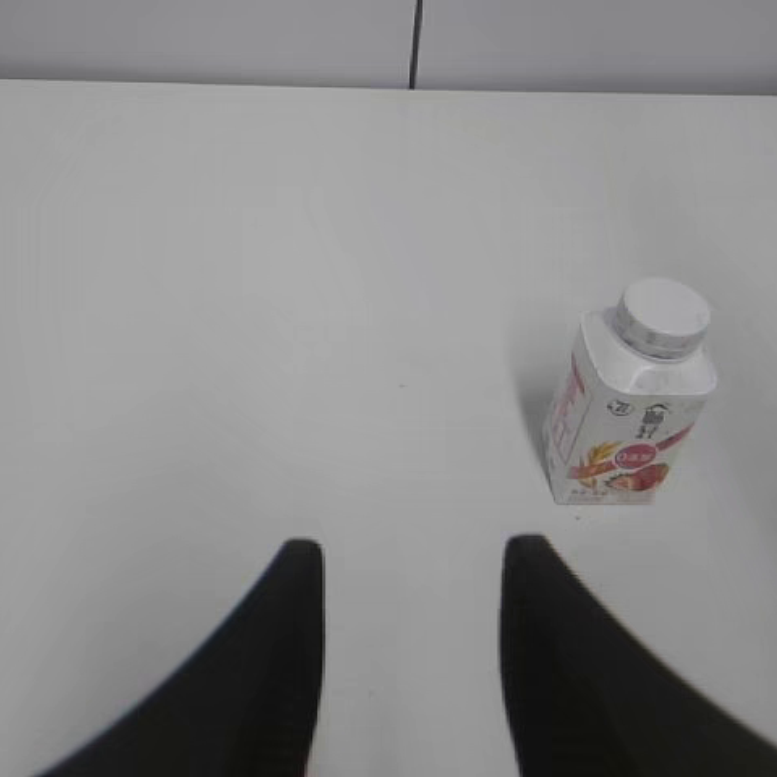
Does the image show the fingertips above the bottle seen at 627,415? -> No.
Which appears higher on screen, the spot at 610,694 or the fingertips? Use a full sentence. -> The fingertips are higher in the camera image.
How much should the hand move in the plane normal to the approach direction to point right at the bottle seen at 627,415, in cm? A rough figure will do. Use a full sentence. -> To line the gripper up with the bottle seen at 627,415 in its own frame, it should move 10 cm to the right and 7 cm down.
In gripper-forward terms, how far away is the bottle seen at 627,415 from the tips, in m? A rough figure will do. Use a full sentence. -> For the fingertips to be even with the bottle seen at 627,415, the arm must advance 0.22 m.
